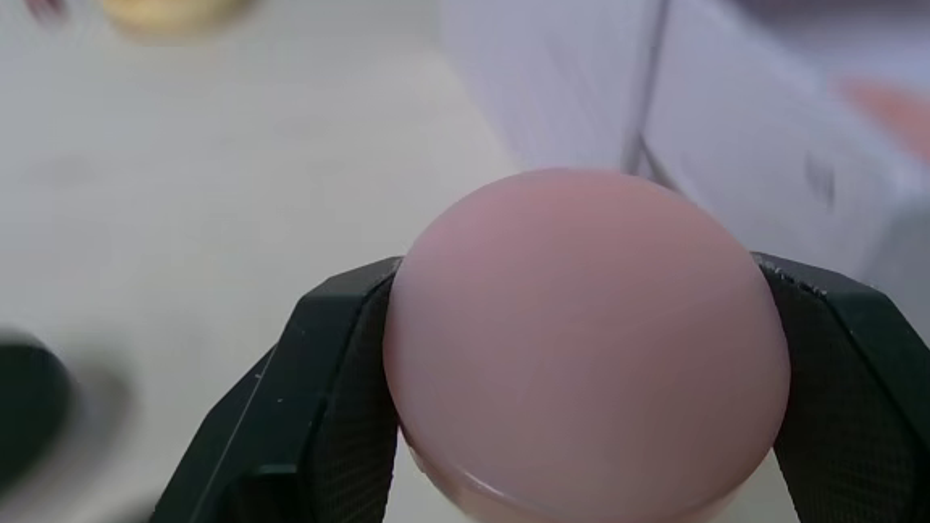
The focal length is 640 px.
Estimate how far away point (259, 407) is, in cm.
6.2
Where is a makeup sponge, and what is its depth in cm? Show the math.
Pixel: (585, 354)
Edge pixels: (432, 222), (730, 494)
Span in pixels = √((730 - 432)² + (494 - 222)²) = 403 px
Real span ≈ 5.3 cm
Depth = focal length · real span / span in pixels = 640 · 5.3 / 403 = 8.4 cm
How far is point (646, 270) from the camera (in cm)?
8.6
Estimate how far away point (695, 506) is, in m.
0.070
